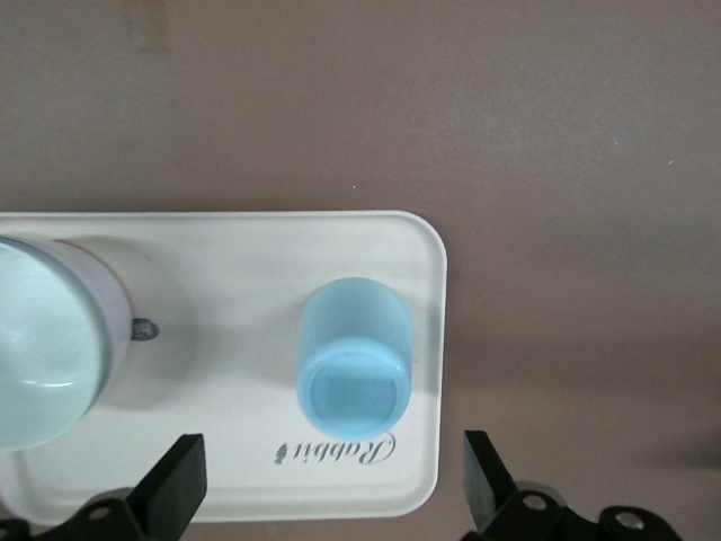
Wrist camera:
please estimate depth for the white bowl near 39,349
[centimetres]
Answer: It's about 27.0 centimetres away.
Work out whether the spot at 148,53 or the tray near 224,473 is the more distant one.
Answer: The tray near 224,473, by depth.
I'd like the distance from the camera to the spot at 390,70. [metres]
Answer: 0.256 metres.
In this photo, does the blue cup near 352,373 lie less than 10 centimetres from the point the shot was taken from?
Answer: no
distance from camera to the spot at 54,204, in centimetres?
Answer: Its depth is about 26.8 centimetres.
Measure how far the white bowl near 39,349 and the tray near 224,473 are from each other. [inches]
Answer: Roughly 5.8 inches in a straight line.
